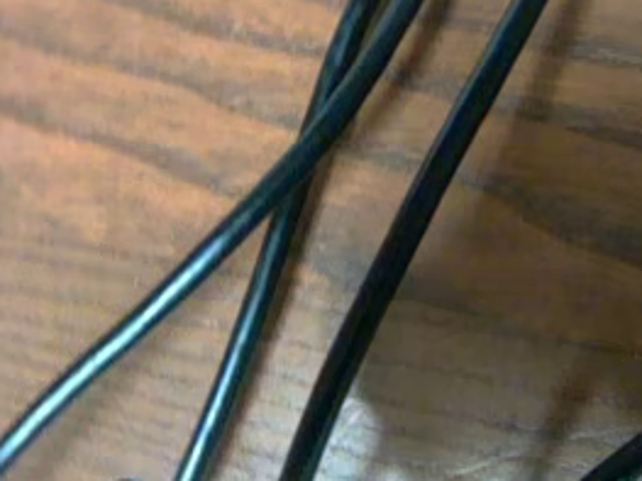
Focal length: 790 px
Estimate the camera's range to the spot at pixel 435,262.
About 133 millimeters.
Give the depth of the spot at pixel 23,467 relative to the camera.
About 167 millimeters.
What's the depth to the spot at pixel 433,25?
About 136 millimeters.
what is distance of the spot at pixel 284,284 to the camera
About 145 millimeters.
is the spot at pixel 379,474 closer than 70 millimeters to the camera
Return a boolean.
False
